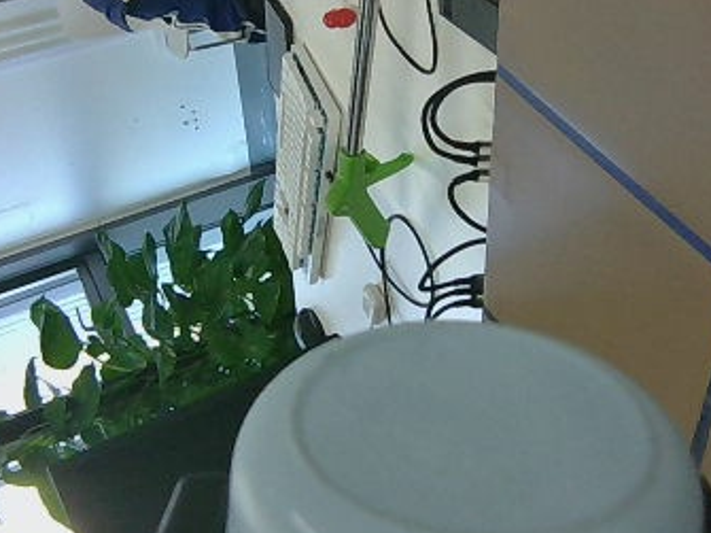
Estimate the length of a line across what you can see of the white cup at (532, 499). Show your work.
Real size ≈ 5.6 cm
Edges: (230, 499), (701, 499)
Size in pixels = 701 − 230 = 471 px
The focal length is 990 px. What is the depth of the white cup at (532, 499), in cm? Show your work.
Depth = focal length × real size ÷ size in pixels = 990 × 5.6 ÷ 471 = 11.8 cm
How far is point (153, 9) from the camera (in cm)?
162.1
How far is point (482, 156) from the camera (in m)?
0.829
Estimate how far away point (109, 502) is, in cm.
99.2
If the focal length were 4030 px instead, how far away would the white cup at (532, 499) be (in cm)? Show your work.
Depth = focal length × real size ÷ size in pixels = 4030 × 5.6 ÷ 471 = 47.9 cm
